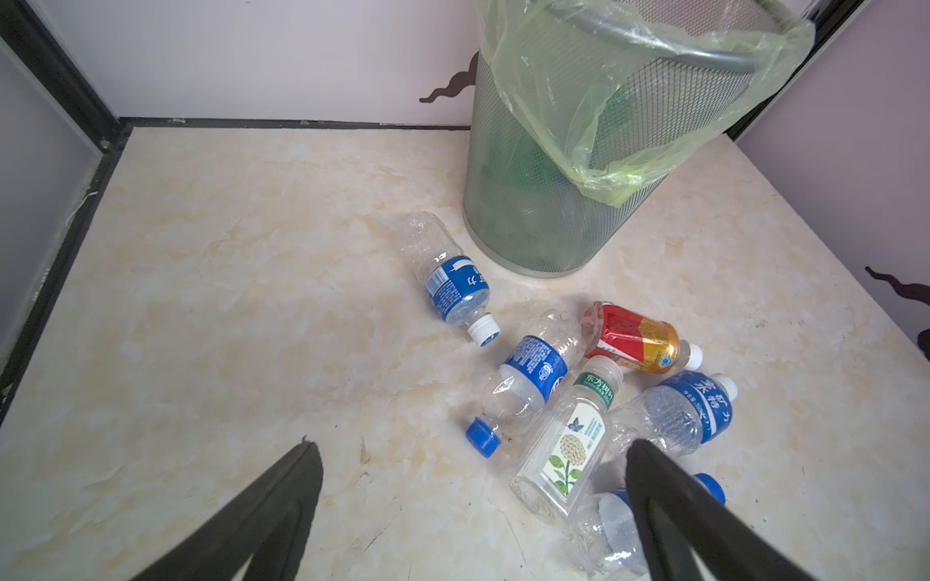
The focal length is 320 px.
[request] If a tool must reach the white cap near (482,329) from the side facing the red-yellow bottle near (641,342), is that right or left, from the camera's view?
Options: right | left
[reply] right
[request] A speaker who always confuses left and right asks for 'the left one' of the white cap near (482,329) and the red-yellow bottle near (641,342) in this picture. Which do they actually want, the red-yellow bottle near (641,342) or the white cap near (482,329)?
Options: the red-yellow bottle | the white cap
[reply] the red-yellow bottle
